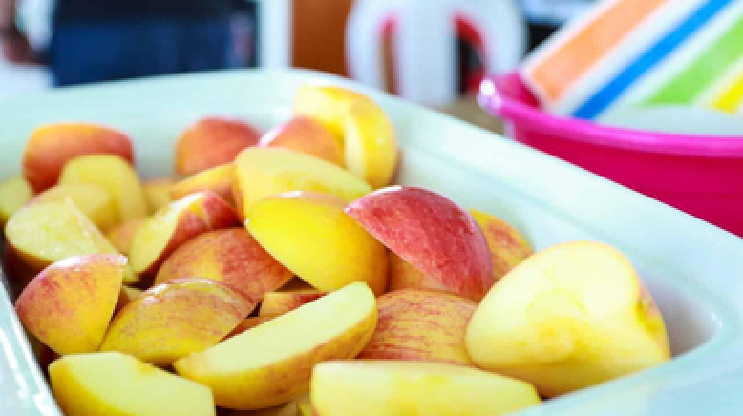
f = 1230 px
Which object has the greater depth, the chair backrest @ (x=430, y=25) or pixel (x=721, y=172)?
the chair backrest @ (x=430, y=25)
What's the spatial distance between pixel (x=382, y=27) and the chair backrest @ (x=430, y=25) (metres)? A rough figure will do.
about 0.14 metres
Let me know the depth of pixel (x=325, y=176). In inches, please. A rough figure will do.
about 50 inches
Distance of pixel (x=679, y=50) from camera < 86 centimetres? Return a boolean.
false
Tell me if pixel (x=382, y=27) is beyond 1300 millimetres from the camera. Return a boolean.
true
